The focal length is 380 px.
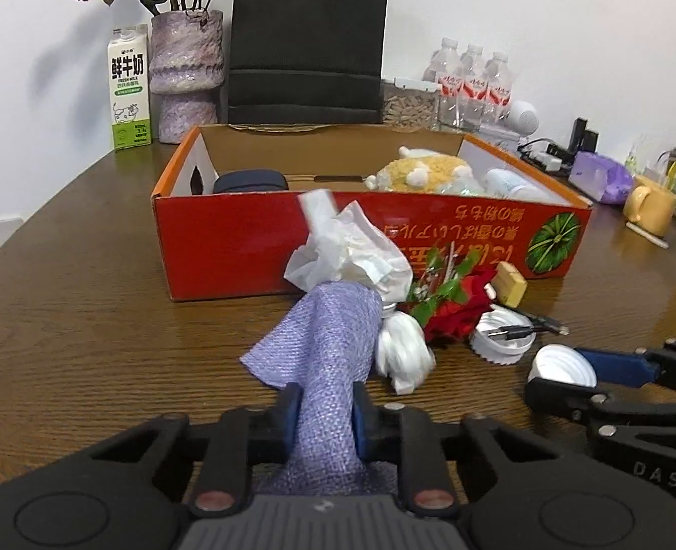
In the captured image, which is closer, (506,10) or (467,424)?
(467,424)

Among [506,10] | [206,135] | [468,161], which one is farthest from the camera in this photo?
[506,10]

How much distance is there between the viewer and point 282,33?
1.729 ft

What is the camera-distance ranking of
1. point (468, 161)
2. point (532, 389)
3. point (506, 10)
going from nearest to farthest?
point (532, 389) → point (468, 161) → point (506, 10)

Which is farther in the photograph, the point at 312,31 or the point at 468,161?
the point at 312,31

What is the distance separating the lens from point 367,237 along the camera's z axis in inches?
8.17

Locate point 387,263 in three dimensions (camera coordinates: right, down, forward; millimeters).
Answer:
(27, -6, 201)

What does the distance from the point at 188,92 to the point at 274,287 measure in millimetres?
495

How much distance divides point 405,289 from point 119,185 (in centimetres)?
40.3

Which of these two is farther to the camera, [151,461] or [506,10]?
[506,10]

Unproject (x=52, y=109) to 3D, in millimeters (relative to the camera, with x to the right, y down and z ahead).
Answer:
(-619, -378, 586)

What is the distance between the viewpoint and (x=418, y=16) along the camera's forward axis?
0.62 meters

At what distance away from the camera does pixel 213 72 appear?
0.55 meters

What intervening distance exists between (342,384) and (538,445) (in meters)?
0.07

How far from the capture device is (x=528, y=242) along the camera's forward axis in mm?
264

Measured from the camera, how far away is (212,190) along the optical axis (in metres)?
0.36

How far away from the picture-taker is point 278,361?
0.18 meters

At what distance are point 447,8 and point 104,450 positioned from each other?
85.5cm

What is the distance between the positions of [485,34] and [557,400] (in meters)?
0.80

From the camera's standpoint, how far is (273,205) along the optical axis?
0.20 metres

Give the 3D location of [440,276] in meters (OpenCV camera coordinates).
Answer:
(0.058, 0.001, 0.208)

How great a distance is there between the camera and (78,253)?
0.27m

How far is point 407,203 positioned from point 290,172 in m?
0.24
